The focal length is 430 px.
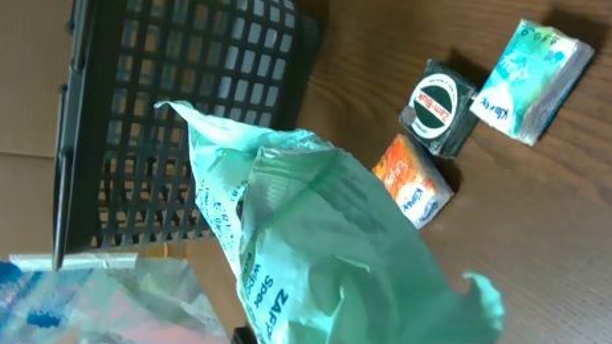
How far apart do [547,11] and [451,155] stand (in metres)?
0.129

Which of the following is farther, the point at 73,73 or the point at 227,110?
the point at 227,110

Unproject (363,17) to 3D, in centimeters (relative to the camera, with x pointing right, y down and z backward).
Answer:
(6.8, -17.9, -50.6)

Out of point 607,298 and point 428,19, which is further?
point 428,19

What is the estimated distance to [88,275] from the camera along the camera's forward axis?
915 millimetres

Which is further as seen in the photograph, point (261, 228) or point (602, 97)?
point (602, 97)

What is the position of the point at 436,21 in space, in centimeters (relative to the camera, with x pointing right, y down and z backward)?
(12.4, -14.2, -40.9)

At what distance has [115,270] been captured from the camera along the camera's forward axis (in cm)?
93.9

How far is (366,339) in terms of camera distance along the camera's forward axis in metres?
0.065

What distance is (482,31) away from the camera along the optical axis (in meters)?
0.362

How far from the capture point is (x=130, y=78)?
0.467m

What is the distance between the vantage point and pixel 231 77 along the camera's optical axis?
529mm

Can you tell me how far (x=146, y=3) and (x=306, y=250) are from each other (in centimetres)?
44.6

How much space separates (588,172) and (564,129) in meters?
0.035

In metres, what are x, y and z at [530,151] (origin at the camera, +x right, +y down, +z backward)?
(0.168, -0.015, -0.313)

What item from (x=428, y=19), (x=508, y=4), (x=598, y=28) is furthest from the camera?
(x=428, y=19)

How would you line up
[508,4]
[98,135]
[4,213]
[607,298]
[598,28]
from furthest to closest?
[4,213] → [98,135] → [508,4] → [598,28] → [607,298]

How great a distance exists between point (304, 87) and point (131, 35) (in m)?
0.228

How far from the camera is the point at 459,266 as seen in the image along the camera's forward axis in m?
0.356

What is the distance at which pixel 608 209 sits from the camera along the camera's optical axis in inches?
10.38

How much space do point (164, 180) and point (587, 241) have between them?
44.9 centimetres

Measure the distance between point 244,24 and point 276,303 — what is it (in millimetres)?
484

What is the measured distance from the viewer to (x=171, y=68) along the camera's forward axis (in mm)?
486
